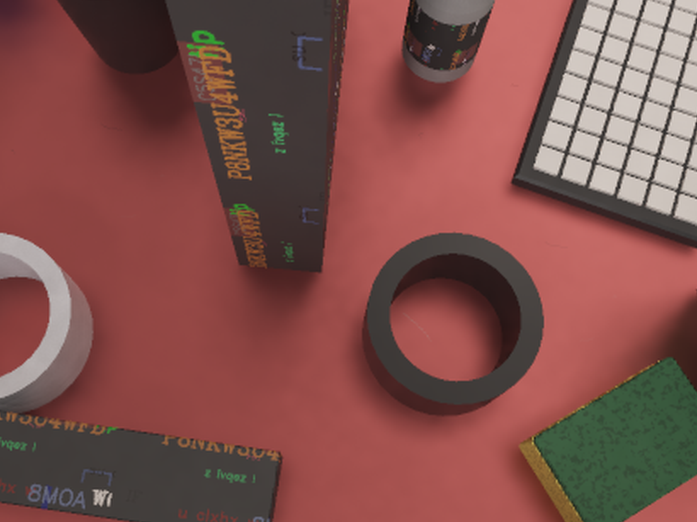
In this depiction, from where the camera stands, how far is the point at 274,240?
0.470 meters

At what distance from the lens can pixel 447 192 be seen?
1.777 ft

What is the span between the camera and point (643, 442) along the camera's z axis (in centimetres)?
45.5

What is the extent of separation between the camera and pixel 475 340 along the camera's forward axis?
0.510 metres

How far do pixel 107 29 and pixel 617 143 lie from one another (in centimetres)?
33.2

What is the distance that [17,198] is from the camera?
0.528 metres

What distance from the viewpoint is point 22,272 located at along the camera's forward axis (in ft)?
1.646

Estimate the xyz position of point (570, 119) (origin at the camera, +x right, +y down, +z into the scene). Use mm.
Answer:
(146, -93, 544)

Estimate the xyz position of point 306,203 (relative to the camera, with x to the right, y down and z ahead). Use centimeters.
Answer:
(-2.1, -2.9, 41.3)

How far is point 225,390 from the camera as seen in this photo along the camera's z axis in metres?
0.493

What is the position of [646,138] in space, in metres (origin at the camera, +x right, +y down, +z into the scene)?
(0.196, -0.080, 0.542)

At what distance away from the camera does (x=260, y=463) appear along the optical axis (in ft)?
1.451

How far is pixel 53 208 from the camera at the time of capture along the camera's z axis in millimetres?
526
